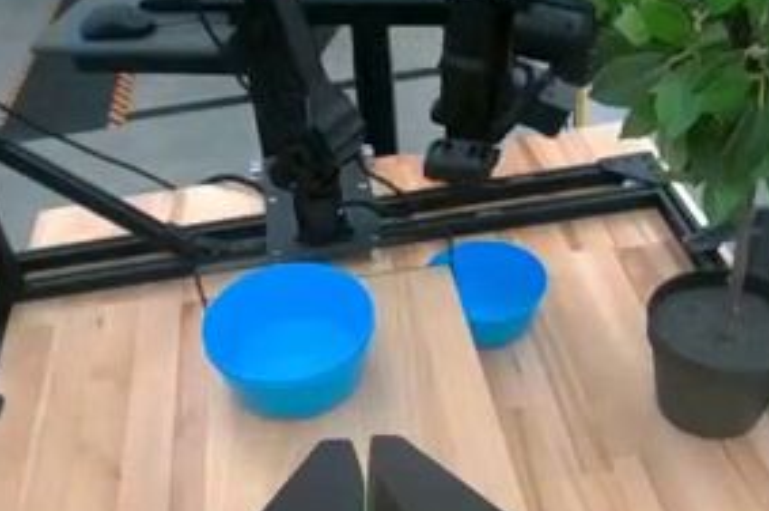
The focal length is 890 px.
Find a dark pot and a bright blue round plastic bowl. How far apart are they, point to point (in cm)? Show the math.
Dark pot: at (726, 354), depth ≈ 67.3 cm
Bright blue round plastic bowl: at (292, 316), depth ≈ 64.4 cm
Gap across the image ≈ 33.5 cm
Depth gap = 67.3 - 64.4 = 2.9 cm
Total distance = sqrt(gap across the image^2 + depth gap^2) = sqrt(33.5^2 + 2.9^2) = 33.6 cm
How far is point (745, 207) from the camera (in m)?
0.546
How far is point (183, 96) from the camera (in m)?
3.080
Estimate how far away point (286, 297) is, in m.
0.640
